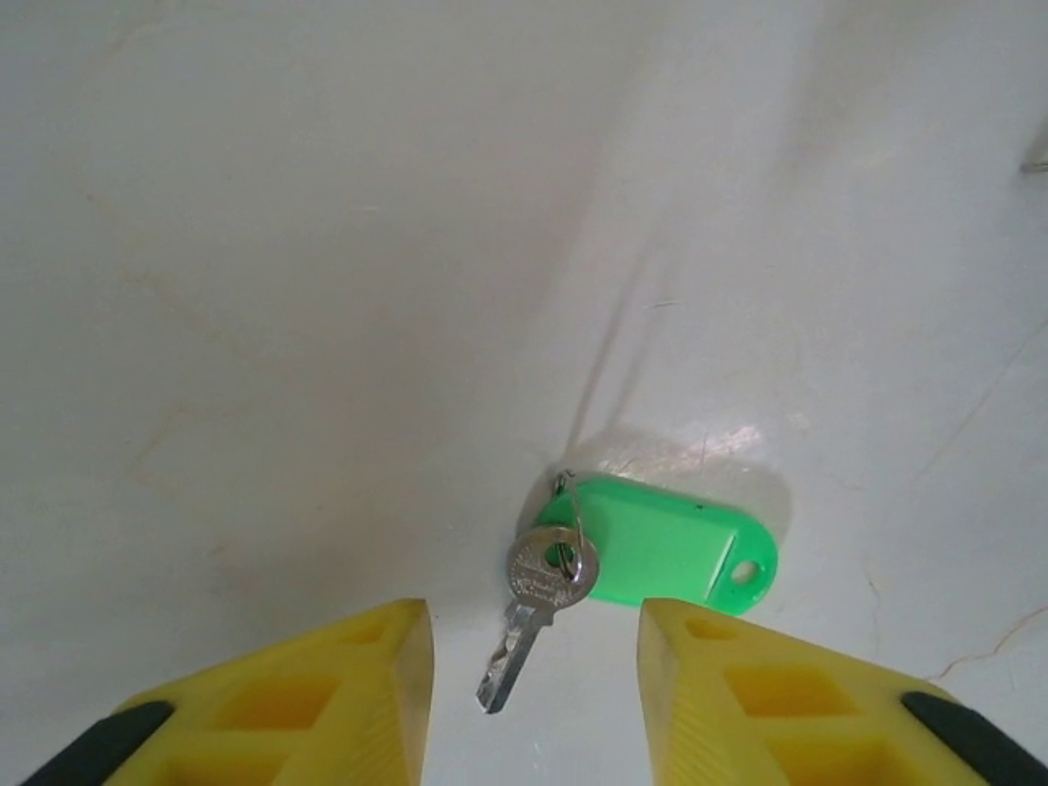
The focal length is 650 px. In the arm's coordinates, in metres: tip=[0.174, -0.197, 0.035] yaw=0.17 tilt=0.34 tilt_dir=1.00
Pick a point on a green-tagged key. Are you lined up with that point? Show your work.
Green-tagged key: pixel (655, 549)
Where the gripper would land: (511, 576)
Offset right in the image ≈ 0.027 m
Offset up in the image ≈ 0.002 m
Image right, in the arm's axes = (cos(yaw), sin(yaw)) = (cos(0.17), sin(0.17)) = (0.986, 0.169)
Image up, in the arm's axes = (-sin(yaw), cos(yaw)) = (-0.169, 0.986)
Move = offset right × image right + offset up × image up = 0.027 × (0.986, 0.169) + 0.002 × (-0.169, 0.986) = (0.026, 0.007) m
New position = tip + move = (0.174, -0.197) + (0.026, 0.007) = (0.200, -0.190) m
Length of the move = √(0.026² + 0.007²) = 0.027 m
Lined up (within 0.02 m)? 0.027 ≥ 0.02, so no
